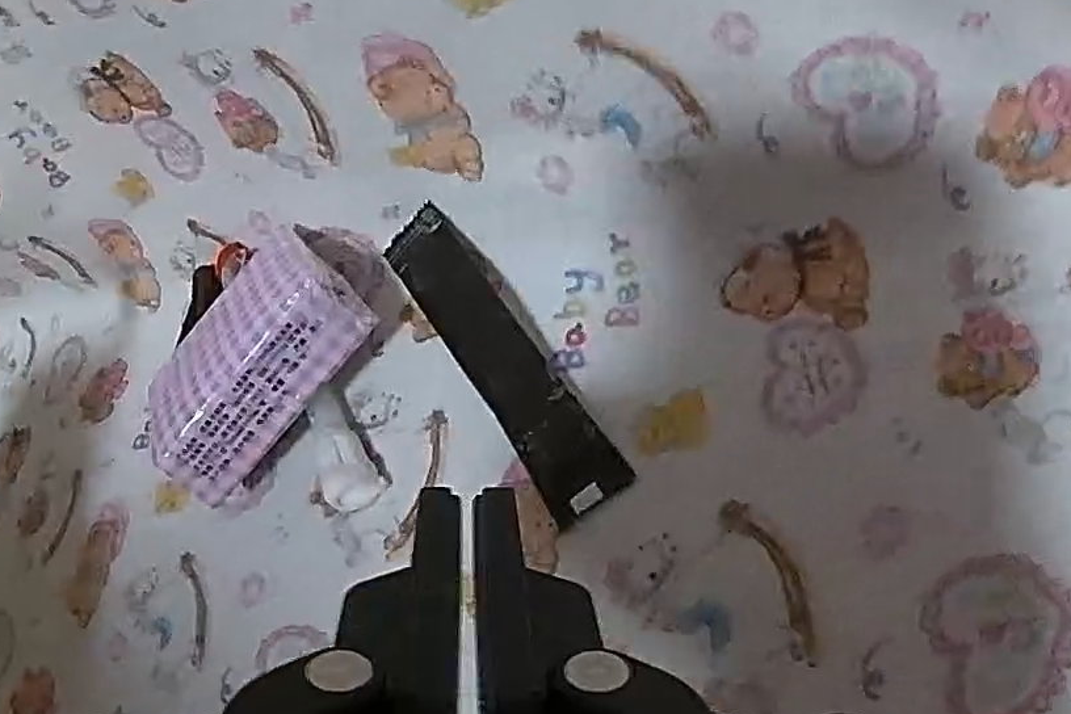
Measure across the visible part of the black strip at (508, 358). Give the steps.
Real size ≈ 2.2 cm
Opposite edges: (473, 384), (541, 335)
Apparent size = √((541 − 473)² + (384 − 335)²) = 84 px
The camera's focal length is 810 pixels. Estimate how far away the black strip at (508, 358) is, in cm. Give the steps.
Depth = focal length × real size ÷ apparent size = 810 × 2.2 ÷ 84 = 21.2 cm
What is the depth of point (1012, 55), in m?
0.139
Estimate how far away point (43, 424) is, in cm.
32.4
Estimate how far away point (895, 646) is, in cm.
13.0
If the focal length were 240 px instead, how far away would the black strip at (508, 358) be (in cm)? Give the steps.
Depth = focal length × real size ÷ apparent size = 240 × 2.2 ÷ 84 = 6.3 cm
